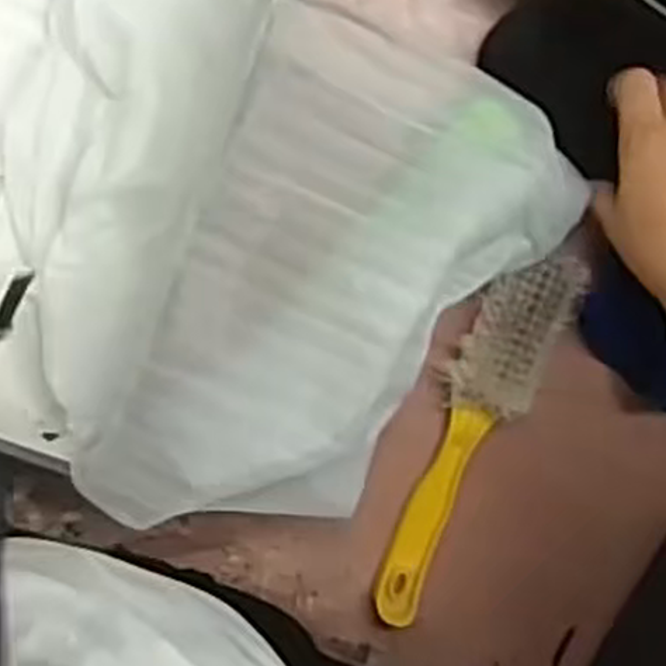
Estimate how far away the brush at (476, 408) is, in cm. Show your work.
Opposite edges: (564, 246), (376, 622)
Physical size across the view ≈ 23.9 cm
Size in pixels = sqrt((564 - 376)^2 + (622 - 246)^2) = 420 px
Focal length ≈ 1120 px
Depth = focal length * physical size / size in pixels = 1120 * 23.9 / 420 = 63.7 cm
